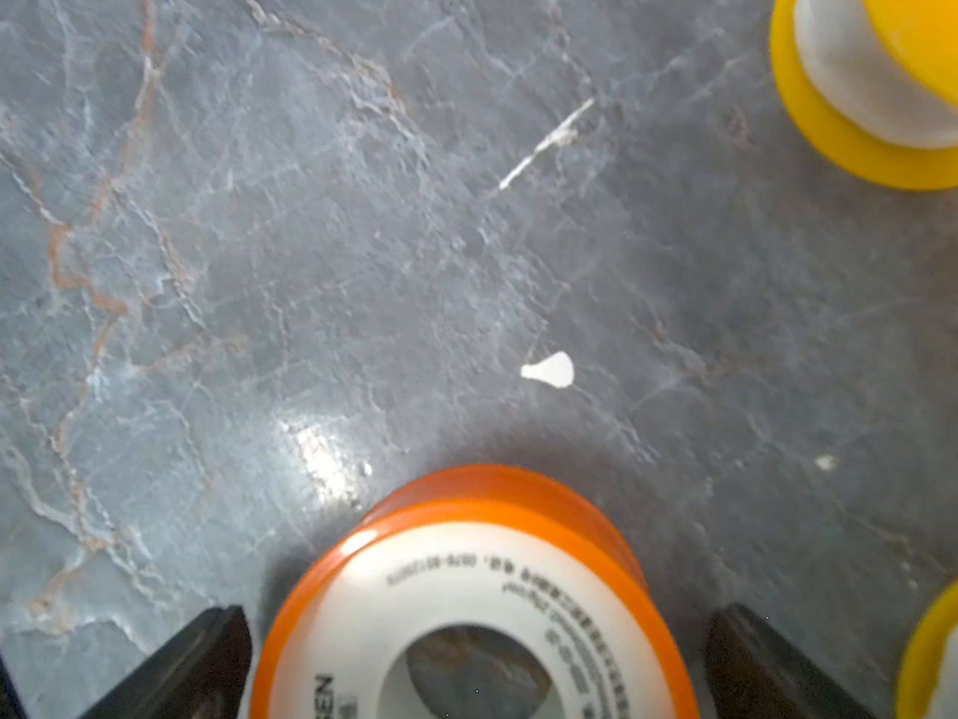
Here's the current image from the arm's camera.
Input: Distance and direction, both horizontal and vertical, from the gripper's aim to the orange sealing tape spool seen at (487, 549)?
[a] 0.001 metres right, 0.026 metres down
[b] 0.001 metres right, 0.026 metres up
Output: b
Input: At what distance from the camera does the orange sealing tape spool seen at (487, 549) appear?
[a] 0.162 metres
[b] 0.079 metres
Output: b
